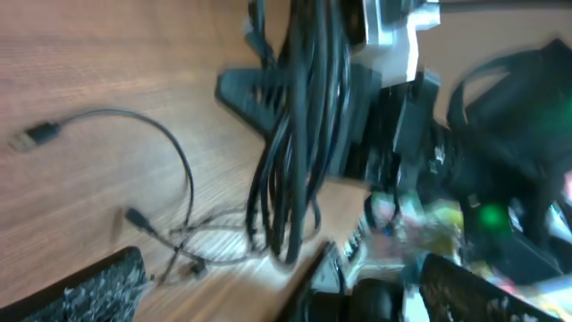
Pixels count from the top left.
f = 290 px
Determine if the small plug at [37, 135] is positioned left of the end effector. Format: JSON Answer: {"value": true}
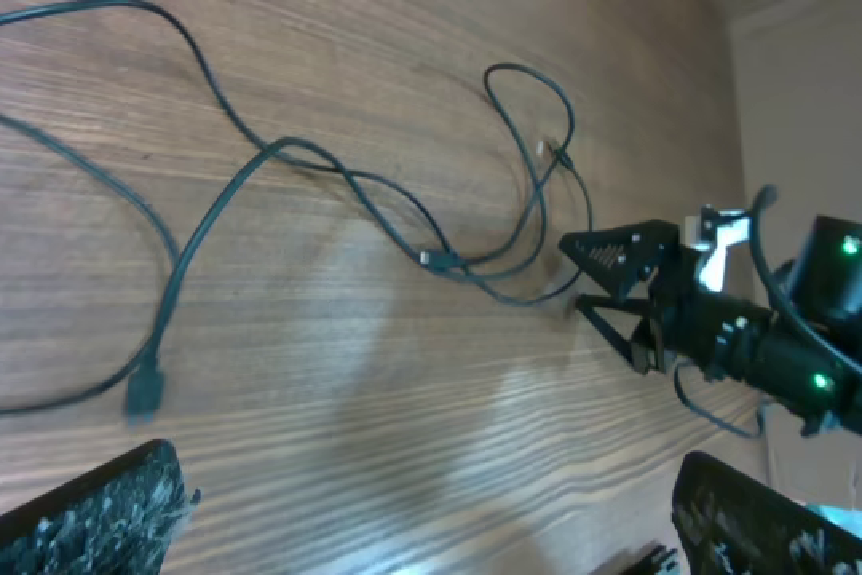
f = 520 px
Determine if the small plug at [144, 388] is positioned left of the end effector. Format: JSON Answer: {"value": true}
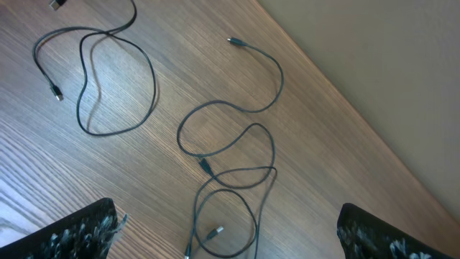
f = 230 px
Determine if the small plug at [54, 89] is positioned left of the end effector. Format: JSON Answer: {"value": true}
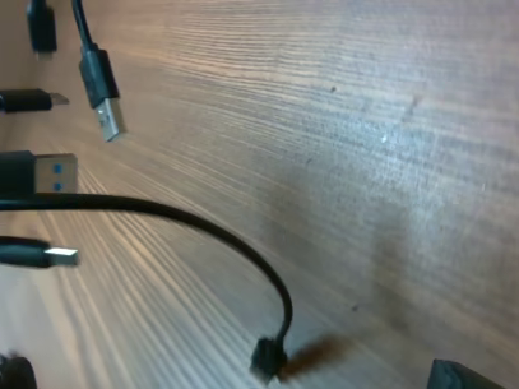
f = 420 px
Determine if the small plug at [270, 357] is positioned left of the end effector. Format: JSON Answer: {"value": false}
